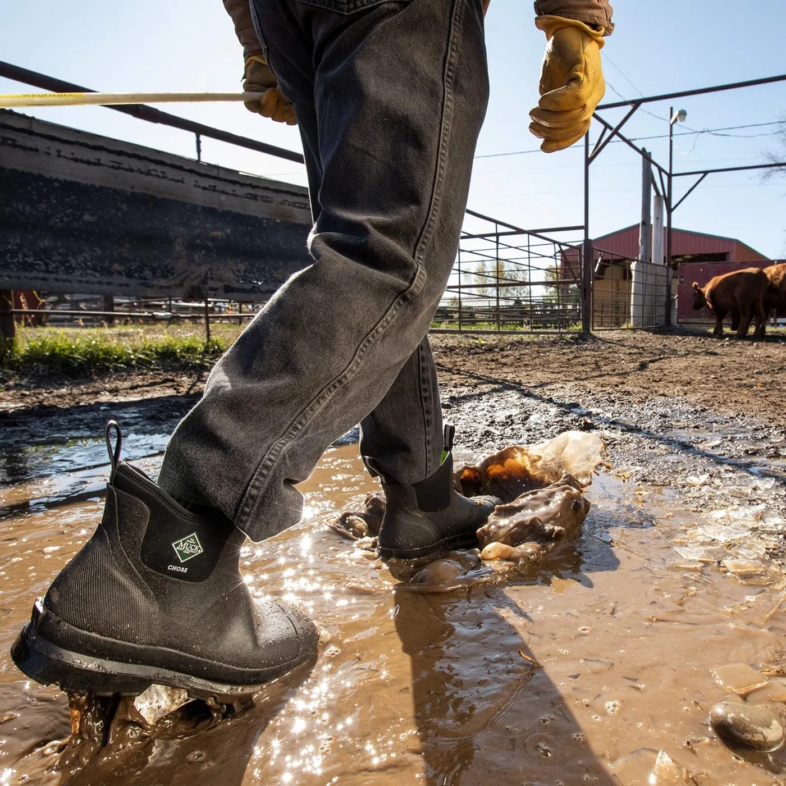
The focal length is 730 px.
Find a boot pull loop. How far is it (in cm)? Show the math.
Location: (117, 444)
Endpoints: (112, 420), (113, 476)
Span in the image = √((113 - 112)² + (476 - 420)²) = 56 px
True span ≈ 5.8 cm
Distance = focal length · true span / span in the image = 730 · 5.8 / 56 = 75.6 cm
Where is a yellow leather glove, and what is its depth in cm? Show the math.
Location: (567, 82)
Endpoints: (558, 149), (575, 21)
Span in the image = √((575 - 558)² + (149 - 21)²) = 129 px
True span ≈ 16.3 cm
Distance = focal length · true span / span in the image = 730 · 16.3 / 129 = 92.2 cm
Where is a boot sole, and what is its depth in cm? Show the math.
Location: (117, 672)
Endpoints: (11, 656), (301, 662)
Span in the image = √((301 - 11)² + (662 - 656)²) = 290 px
True span ≈ 27.3 cm
Distance = focal length · true span / span in the image = 730 · 27.3 / 290 = 68.7 cm
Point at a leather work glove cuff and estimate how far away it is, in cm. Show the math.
Location: (564, 22)
Endpoints: (535, 21), (603, 35)
Span in the image = √((603 - 535)² + (35 - 21)²) = 69 px
True span ≈ 8.5 cm
Distance = focal length · true span / span in the image = 730 · 8.5 / 69 = 89.9 cm
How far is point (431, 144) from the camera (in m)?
0.807
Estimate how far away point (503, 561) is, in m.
1.064
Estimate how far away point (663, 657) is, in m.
0.808
